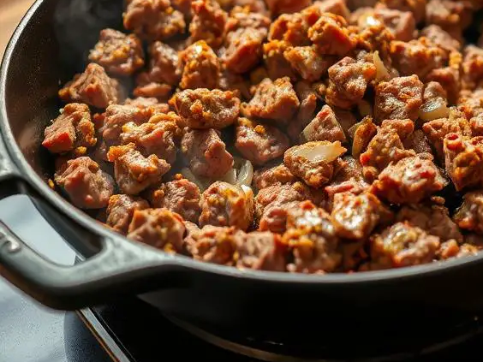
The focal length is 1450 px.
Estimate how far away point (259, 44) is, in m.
0.665
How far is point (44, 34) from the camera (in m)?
0.642
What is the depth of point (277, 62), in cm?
65.7
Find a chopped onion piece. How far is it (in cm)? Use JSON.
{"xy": [319, 151], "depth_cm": 62.2}
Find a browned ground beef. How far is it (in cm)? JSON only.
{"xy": [329, 115], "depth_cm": 63.5}
